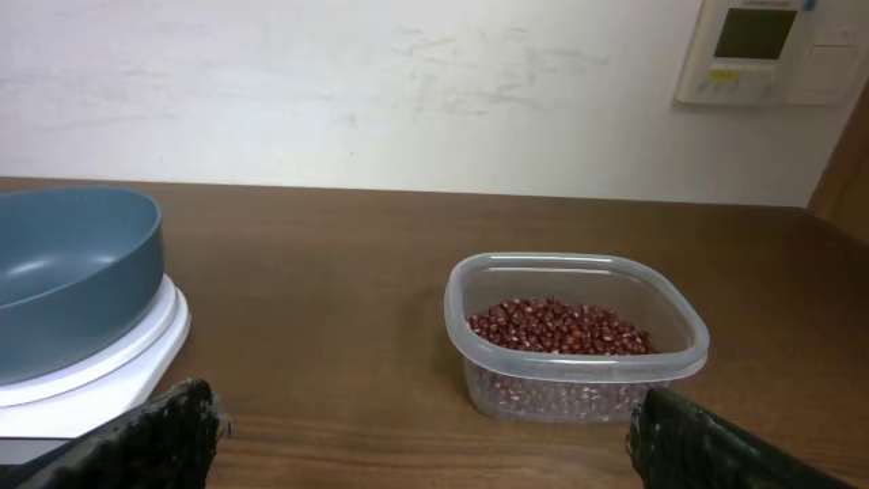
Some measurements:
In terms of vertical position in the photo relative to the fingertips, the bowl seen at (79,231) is further up.
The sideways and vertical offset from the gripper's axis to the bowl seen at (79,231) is 28 centimetres left and 6 centimetres down.
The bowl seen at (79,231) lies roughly 38 centimetres from the fingertips.
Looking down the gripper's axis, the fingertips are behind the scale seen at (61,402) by 13 centimetres.
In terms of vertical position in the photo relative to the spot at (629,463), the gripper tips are further up.
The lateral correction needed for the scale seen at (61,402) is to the left.
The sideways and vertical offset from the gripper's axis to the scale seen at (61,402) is 22 centimetres left and 13 centimetres down.
